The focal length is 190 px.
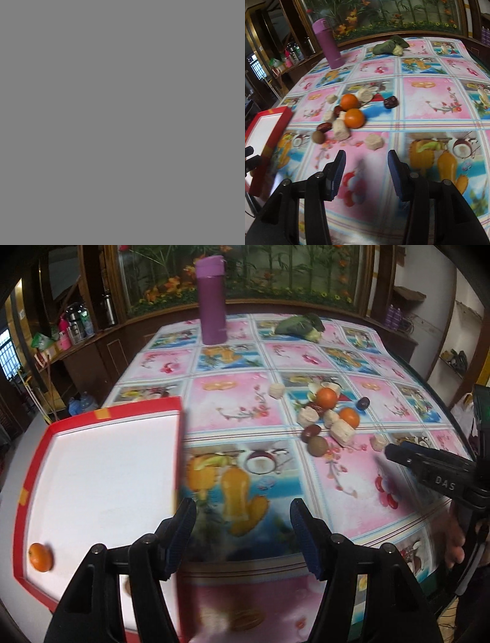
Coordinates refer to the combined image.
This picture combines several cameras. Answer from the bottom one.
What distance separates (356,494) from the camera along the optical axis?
170 mm

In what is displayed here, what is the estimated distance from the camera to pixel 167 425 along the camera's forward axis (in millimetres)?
223

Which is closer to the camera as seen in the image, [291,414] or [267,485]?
[267,485]

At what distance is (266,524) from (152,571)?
4.62 inches

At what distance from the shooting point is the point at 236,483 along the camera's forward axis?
0.18 m

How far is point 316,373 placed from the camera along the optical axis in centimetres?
30.4

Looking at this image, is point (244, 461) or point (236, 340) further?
point (236, 340)

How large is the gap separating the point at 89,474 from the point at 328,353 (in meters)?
0.51

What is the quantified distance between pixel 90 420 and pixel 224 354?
282mm

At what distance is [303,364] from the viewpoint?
0.32 meters

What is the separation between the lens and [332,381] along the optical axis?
29.1 centimetres

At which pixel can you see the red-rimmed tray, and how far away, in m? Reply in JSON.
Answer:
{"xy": [177, 441], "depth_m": 0.180}

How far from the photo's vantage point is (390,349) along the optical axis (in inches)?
18.50

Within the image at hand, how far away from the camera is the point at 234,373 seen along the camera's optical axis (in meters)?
0.30

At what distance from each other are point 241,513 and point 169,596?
101mm

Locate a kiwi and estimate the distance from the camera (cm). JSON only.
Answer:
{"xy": [317, 445], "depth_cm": 18.9}

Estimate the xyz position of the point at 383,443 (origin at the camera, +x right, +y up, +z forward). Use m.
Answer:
(0.179, 0.011, 0.191)

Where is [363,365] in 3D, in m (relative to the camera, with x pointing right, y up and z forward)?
(0.285, 0.204, 0.347)

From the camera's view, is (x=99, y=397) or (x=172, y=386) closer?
(x=172, y=386)
